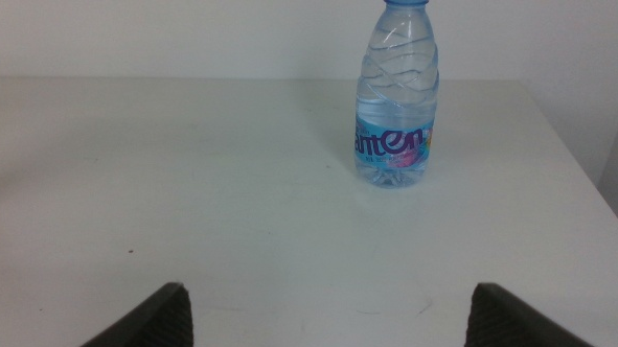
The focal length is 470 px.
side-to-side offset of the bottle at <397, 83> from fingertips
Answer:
Right: 0.061 meters.
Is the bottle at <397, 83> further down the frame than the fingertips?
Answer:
Nope.
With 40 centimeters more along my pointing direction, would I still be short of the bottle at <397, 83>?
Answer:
Nope.
